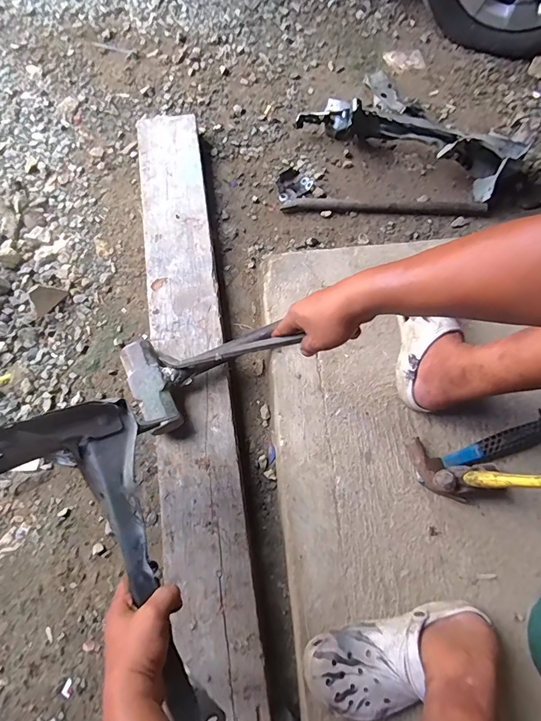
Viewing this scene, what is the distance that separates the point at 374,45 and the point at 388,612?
4.810ft

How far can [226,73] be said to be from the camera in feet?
3.77

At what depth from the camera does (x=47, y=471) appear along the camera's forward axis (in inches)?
31.27

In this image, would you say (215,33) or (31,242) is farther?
(215,33)

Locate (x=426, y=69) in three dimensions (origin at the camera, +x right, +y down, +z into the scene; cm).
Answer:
(46.1, -86.6, 117.7)

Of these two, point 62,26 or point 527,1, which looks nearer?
point 527,1

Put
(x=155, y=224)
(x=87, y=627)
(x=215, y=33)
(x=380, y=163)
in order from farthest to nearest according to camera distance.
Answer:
1. (x=215, y=33)
2. (x=380, y=163)
3. (x=155, y=224)
4. (x=87, y=627)

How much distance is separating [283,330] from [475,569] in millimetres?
525

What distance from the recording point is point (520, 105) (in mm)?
1144

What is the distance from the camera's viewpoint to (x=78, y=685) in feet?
2.28

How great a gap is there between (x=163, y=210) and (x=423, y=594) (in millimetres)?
920

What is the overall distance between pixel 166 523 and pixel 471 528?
53.7 cm

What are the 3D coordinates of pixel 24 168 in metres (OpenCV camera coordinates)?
(-0.661, -0.515, 1.045)

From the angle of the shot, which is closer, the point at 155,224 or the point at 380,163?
the point at 155,224

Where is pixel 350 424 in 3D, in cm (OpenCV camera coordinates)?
(14.8, 11.7, 75.5)

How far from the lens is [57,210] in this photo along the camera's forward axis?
1.01 meters

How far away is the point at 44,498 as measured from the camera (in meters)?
0.79

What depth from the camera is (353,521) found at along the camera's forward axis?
0.71 metres

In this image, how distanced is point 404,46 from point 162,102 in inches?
29.54

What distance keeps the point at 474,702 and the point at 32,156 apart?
1425 millimetres

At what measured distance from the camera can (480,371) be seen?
642mm

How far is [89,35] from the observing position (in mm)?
1199

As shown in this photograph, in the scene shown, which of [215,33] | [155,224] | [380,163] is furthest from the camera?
[215,33]
